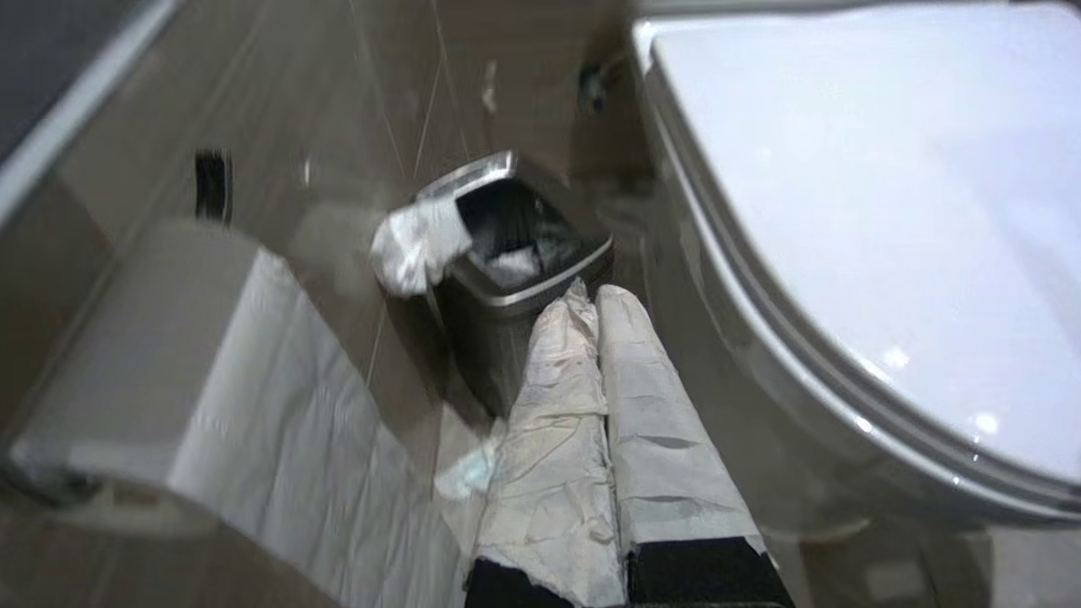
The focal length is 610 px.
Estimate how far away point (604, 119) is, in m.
1.059
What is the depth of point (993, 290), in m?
0.381
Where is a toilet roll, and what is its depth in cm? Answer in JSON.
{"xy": [208, 407], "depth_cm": 20.1}
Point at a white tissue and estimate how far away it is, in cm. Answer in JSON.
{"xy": [423, 238], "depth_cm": 66.5}
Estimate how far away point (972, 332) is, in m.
0.367
